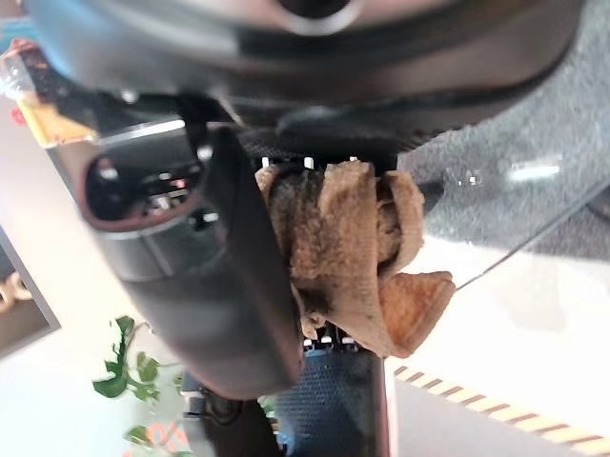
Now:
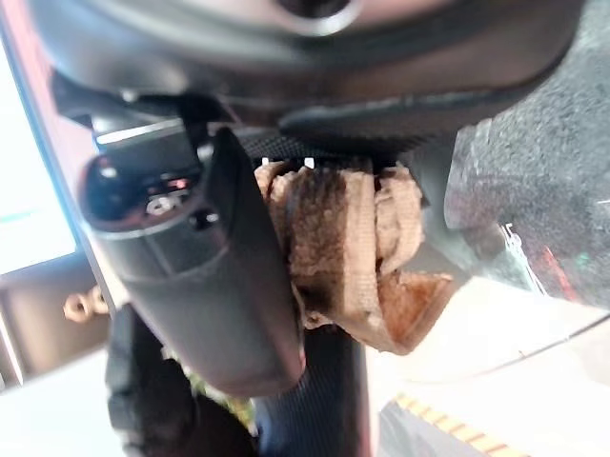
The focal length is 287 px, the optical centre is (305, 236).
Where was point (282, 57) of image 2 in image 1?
moved
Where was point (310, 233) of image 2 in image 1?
moved
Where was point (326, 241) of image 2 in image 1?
moved
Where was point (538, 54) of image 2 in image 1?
on the gripper
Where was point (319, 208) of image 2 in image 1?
moved
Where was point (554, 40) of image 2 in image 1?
on the gripper
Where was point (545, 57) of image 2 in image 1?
on the gripper
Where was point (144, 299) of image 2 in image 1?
on the gripper
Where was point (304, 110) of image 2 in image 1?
on the gripper
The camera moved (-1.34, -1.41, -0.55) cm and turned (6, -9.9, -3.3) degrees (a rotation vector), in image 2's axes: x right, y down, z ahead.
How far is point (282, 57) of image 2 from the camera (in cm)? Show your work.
Same point in image 1: it moved, so can't triangulate
Depth by eye ≈ 4.7 cm
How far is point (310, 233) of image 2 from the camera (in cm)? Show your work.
Same point in image 1: it moved, so can't triangulate
Depth by eye ≈ 9.3 cm
